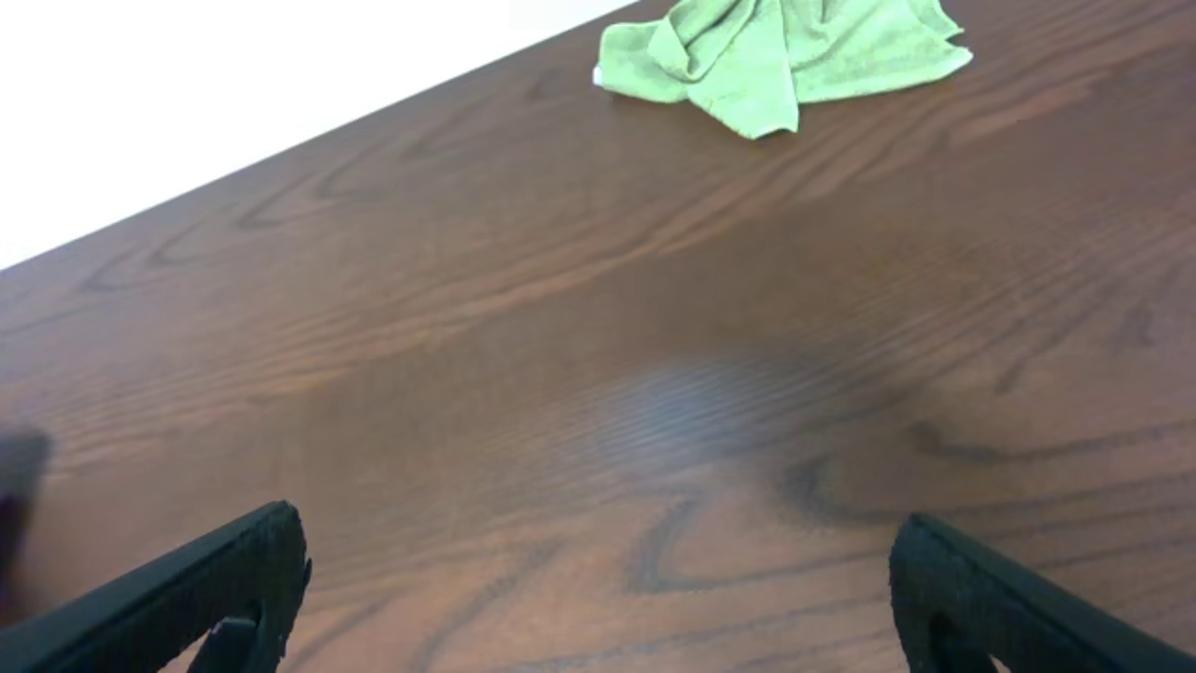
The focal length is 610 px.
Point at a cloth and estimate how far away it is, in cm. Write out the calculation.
Pixel: (750, 57)
Opposite edges: (597, 69), (957, 69)
Size in pixels = 957 − 597 = 360 px
Physical size ≈ 29.0 cm
Depth = focal length × physical size ÷ size in pixels = 610 × 29.0 ÷ 360 = 49.1 cm
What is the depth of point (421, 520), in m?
0.39
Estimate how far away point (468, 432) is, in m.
0.41
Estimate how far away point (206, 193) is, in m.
0.69
